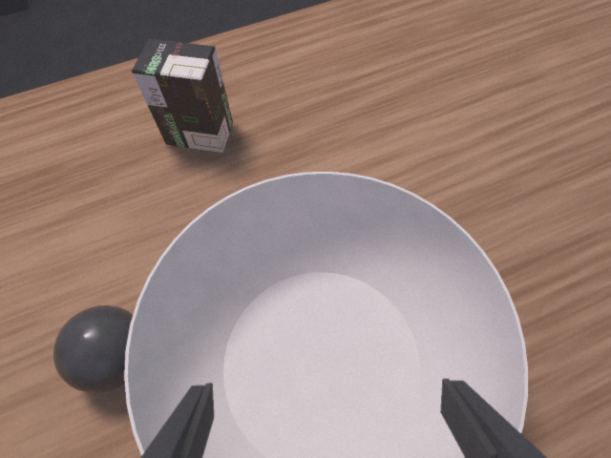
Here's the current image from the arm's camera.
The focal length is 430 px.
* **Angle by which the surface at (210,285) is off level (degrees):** 61 deg
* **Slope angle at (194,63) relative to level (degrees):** 0 deg
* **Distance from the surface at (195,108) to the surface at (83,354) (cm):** 15.2 cm
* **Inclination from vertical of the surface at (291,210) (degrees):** 16 deg
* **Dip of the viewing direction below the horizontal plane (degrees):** 62 deg
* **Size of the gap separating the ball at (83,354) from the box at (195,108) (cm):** 12.4 cm
